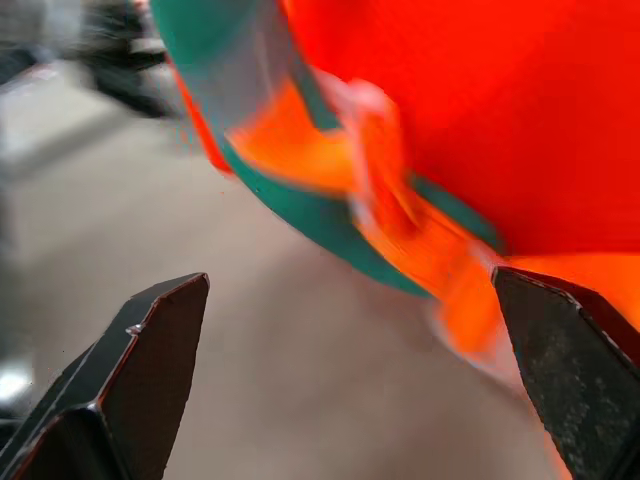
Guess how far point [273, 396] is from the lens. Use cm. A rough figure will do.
15cm.
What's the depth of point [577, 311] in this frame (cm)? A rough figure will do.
The depth is 7cm.
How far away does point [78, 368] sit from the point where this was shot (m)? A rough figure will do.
It's about 0.06m away.
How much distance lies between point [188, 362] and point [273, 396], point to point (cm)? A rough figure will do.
Straight line: 7cm.
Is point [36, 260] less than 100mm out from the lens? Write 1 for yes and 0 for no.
0
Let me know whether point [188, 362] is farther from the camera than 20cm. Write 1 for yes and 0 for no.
0
